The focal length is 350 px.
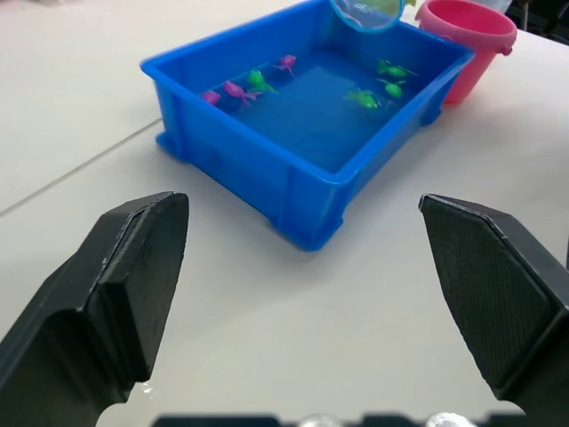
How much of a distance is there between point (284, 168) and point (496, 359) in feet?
0.56

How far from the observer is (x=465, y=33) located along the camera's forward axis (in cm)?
37.3

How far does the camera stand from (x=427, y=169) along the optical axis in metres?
0.34

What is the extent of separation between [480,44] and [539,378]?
1.384 feet

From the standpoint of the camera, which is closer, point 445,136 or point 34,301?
point 34,301

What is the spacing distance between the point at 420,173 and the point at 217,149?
199 mm

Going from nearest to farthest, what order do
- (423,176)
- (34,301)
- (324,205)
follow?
(34,301)
(324,205)
(423,176)

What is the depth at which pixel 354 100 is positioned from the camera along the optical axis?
38.3 centimetres

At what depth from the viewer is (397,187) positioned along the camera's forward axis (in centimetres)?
31.5

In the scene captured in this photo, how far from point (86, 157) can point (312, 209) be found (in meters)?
0.20

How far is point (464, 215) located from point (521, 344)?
2.8cm

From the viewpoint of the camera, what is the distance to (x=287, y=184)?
228 mm

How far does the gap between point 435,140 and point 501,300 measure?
1.150 ft

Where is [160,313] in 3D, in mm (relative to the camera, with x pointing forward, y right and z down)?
(74, -26, 22)

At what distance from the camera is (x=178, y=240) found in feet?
0.29

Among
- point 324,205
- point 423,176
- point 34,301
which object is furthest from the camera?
point 423,176

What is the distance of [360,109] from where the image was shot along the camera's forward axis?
1.221 ft

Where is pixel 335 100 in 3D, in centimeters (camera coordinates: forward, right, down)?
(37.8, 5.9, -12.2)

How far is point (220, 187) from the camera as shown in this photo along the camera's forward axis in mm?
290

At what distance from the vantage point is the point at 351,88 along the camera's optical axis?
1.300ft

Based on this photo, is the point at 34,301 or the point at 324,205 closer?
the point at 34,301

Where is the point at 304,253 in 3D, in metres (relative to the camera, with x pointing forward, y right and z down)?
(0.257, 0.017, 0.031)

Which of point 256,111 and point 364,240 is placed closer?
point 364,240
